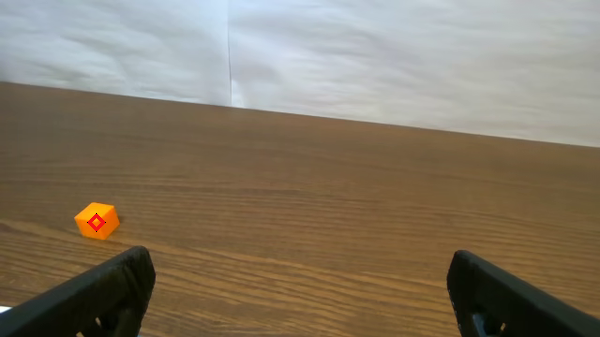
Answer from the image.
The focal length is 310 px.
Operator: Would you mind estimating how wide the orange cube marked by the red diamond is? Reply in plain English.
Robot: Just about 0.043 meters.
